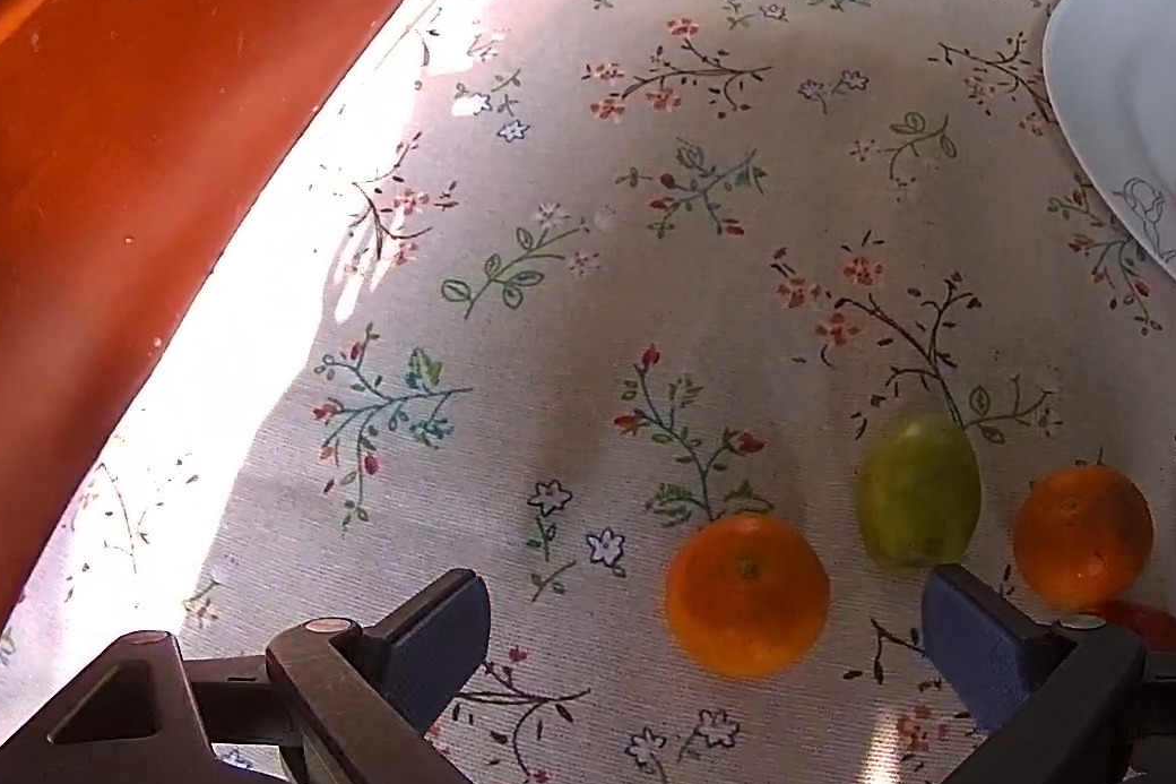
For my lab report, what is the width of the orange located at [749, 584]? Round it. 3 centimetres.
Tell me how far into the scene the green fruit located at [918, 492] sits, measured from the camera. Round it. 17 centimetres.
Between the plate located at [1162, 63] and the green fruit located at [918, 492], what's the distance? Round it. 21 centimetres.
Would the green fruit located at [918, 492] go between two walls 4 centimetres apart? Yes.
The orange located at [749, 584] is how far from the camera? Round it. 16 centimetres.
